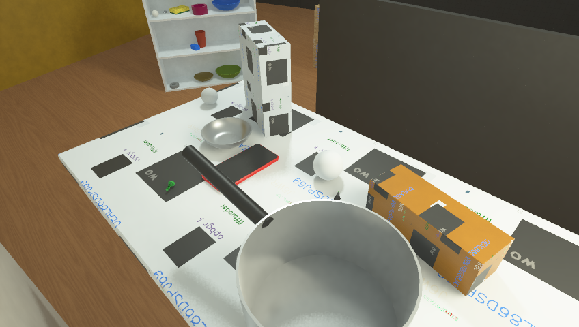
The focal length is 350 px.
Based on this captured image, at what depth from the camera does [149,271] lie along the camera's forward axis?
0.518 meters

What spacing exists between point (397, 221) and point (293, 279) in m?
0.181

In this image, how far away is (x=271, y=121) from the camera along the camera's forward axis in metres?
0.766

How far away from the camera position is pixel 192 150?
0.505 metres

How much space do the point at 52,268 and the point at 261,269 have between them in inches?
49.96

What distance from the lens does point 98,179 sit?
2.230 feet

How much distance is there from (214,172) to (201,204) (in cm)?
16.1

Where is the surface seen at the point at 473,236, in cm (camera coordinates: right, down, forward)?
(24.4, 9.6, 46.4)

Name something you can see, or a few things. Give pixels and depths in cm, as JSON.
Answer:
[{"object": "box", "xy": [266, 76], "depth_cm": 70.0}, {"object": "pot", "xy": [319, 262], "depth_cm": 51.5}, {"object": "ball", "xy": [209, 96], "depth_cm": 88.2}, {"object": "bowl", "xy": [227, 132], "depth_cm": 79.7}]

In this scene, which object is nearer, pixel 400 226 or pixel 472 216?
pixel 472 216

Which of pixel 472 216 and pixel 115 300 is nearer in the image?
pixel 472 216

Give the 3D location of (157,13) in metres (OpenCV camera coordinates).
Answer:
(-0.853, -0.967, 2.260)

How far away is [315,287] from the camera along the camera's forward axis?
1.584 feet

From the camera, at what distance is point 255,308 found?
46.1cm

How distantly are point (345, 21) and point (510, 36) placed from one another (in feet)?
1.535

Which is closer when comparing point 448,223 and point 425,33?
point 448,223

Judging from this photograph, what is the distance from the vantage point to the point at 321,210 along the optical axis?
47.0 centimetres

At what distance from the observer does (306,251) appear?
518 mm
